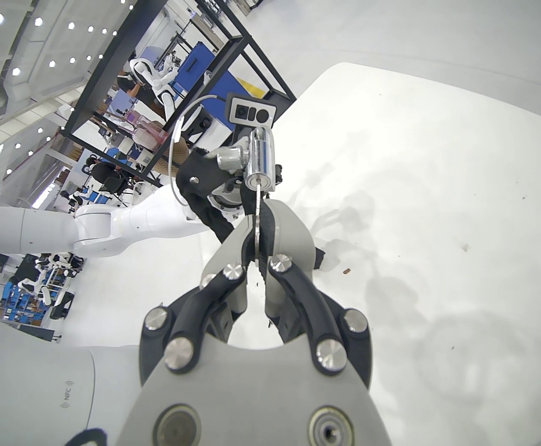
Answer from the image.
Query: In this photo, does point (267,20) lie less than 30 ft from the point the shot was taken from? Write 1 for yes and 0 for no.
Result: 1
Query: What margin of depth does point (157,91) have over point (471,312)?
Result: Point (157,91) sits 8.1 ft further back.
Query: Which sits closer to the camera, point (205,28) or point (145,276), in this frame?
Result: Should be point (145,276).
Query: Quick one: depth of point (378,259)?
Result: About 0.8 ft.
